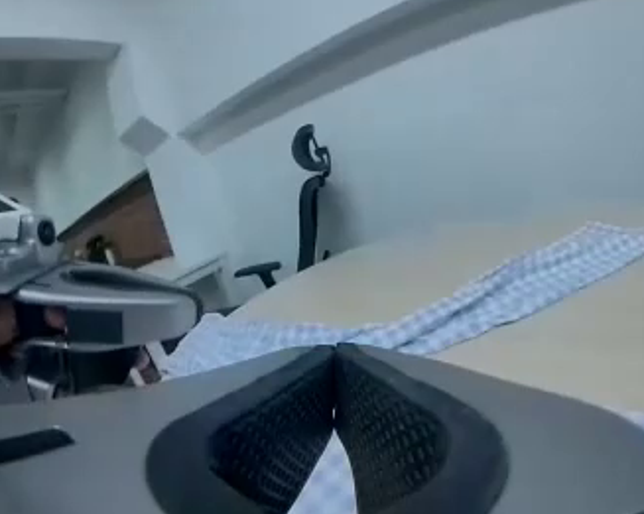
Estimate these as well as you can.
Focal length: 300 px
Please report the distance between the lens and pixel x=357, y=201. About 1.29 m.
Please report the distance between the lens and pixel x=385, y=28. About 0.93 m.
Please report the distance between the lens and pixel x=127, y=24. About 1.32 m.
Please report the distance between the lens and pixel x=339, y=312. About 0.54 m.
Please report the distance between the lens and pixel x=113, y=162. About 2.22 m.
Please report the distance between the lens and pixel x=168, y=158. About 1.64 m.
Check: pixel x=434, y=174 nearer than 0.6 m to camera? No.
